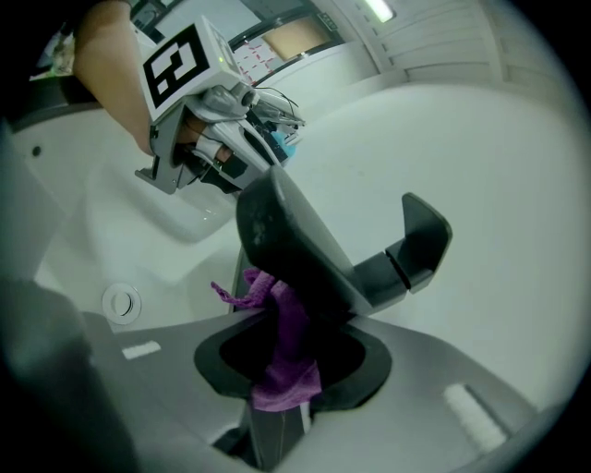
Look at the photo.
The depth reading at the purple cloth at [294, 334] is 89 millimeters.
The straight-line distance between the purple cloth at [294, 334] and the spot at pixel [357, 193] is 293 millimeters.
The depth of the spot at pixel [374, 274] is 106 millimeters.
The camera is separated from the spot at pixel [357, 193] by 287 millimeters.
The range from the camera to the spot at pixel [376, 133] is 414 millimeters.
